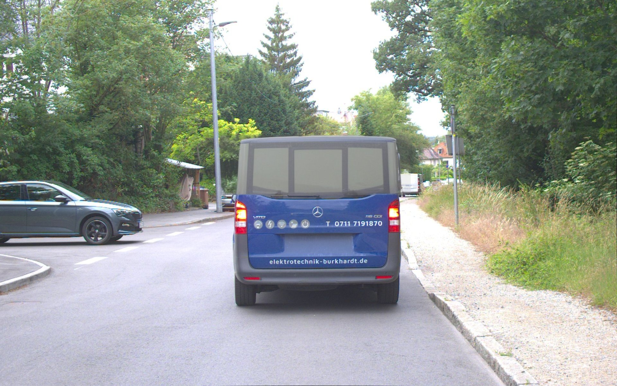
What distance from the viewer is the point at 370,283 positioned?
38.2ft

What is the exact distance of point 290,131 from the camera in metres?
67.3

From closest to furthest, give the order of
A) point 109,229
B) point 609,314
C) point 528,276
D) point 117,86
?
point 609,314 < point 528,276 < point 109,229 < point 117,86

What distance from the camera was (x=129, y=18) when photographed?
39.2 m

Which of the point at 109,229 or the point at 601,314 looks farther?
the point at 109,229

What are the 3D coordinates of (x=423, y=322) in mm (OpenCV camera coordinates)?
(1192, 1351, 11233)

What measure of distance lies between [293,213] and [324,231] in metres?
0.40

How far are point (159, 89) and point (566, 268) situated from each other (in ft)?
85.9

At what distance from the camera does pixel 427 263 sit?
59.6 feet

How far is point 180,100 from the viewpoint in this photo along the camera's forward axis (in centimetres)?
3854

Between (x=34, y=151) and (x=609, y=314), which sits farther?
(x=34, y=151)

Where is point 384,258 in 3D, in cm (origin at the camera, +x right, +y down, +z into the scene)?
(82, 73, 1166)

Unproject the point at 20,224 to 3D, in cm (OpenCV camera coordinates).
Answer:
(-633, 76, 2432)

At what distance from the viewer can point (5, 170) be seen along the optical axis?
3363 cm

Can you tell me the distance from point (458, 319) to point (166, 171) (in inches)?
1240

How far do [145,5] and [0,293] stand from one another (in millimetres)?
26074

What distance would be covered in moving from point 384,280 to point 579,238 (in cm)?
450

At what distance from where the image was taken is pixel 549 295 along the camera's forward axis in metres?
13.1

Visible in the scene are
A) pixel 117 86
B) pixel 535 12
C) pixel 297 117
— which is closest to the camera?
pixel 535 12

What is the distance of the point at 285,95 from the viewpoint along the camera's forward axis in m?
67.5

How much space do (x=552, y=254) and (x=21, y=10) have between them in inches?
960

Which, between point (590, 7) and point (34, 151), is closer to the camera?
point (590, 7)

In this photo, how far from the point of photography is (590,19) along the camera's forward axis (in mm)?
21507
